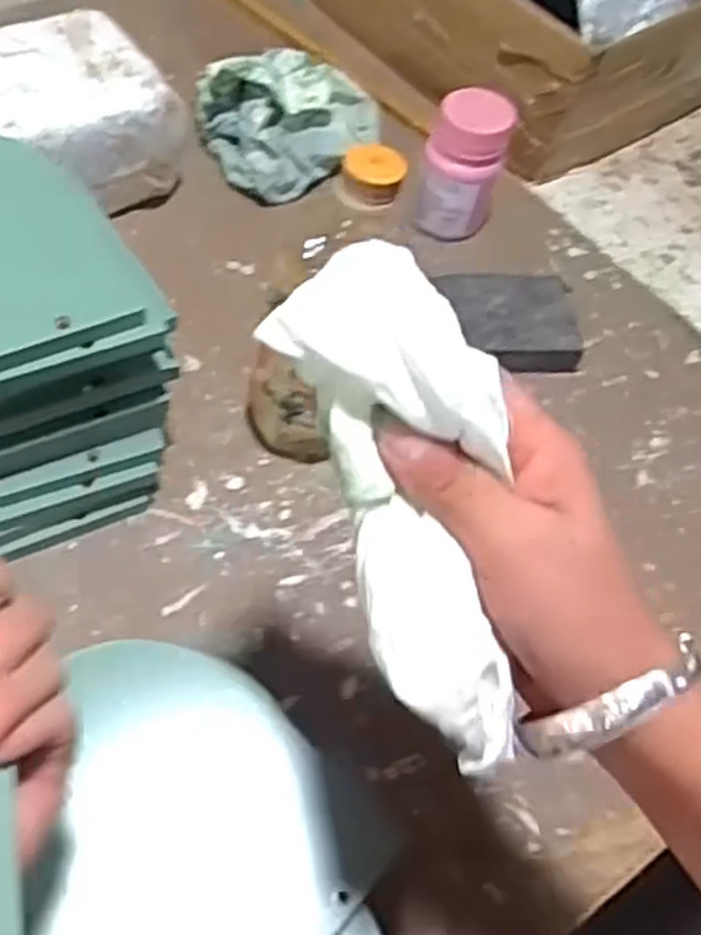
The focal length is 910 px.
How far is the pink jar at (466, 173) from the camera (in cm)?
66.2
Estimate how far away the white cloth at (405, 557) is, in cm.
28.3
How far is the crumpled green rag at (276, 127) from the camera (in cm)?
70.6
